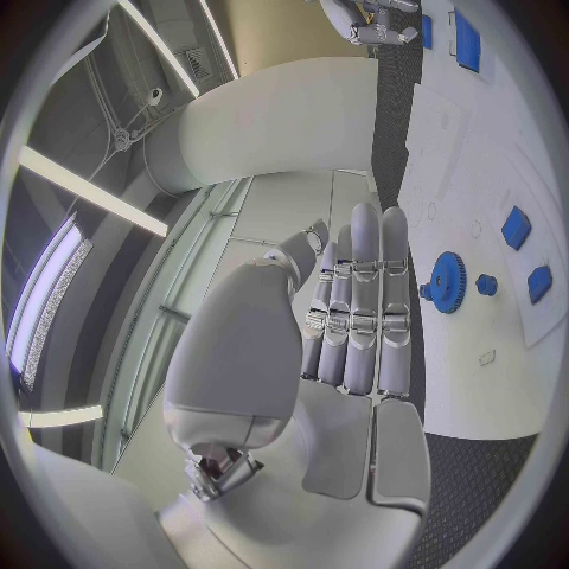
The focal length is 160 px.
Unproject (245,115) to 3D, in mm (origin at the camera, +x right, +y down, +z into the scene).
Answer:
(-300, -993, 901)

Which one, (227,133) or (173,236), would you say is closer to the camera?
(227,133)

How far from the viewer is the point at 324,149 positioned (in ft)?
3.40

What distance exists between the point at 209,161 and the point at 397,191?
157.9 cm

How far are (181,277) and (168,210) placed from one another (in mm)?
736

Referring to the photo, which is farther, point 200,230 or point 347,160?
point 200,230

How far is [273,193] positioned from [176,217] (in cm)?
110.3

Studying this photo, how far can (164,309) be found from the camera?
1.37m

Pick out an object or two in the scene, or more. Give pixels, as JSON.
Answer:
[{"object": "gear", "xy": [446, 283]}]

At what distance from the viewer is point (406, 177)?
0.850ft

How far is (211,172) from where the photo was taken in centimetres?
135.8

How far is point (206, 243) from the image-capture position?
173.8 cm

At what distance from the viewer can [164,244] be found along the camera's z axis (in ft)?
4.36

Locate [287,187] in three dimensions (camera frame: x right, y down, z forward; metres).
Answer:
(0.002, -0.825, 1.572)

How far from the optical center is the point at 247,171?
132.0cm

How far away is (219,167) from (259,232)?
66.7cm

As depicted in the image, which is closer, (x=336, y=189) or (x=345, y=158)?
(x=345, y=158)

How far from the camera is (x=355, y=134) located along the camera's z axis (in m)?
0.88
